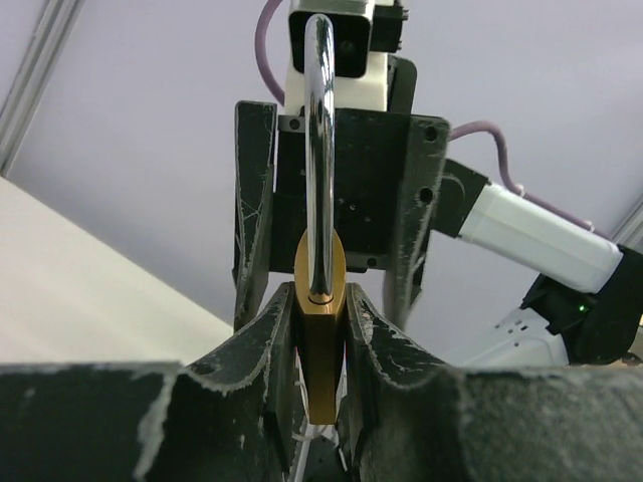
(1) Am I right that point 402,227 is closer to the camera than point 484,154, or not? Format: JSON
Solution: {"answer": true}
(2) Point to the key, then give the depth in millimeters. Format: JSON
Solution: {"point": null, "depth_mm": null}
